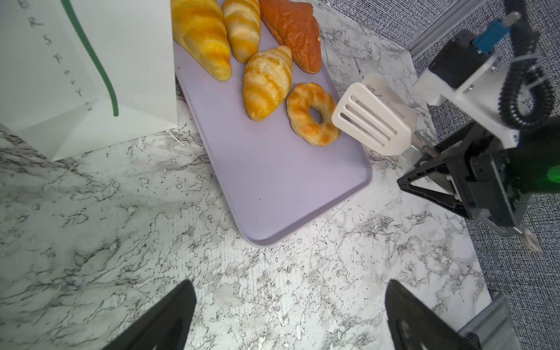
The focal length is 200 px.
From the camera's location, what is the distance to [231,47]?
0.29 metres

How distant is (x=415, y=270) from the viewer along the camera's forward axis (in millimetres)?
368

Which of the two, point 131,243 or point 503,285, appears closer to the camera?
point 131,243

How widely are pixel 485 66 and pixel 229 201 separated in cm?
26.0

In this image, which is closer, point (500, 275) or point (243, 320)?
point (243, 320)

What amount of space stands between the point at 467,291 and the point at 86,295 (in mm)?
640

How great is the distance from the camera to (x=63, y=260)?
16.3 cm

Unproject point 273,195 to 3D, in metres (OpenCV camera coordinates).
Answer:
(-0.020, 0.021, 0.267)

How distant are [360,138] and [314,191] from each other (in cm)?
10.4

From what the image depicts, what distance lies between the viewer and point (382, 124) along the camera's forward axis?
215mm

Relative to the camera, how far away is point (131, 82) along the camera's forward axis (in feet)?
0.50

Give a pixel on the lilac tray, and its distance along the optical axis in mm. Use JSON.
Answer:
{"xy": [273, 181], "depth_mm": 272}

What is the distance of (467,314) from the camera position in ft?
1.34

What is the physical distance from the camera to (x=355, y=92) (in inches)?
8.28

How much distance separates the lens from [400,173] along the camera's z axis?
429 mm

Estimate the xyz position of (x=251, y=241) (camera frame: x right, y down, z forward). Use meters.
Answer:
(-0.044, 0.070, 0.237)

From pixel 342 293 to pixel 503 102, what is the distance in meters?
0.26

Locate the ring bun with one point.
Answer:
(313, 114)
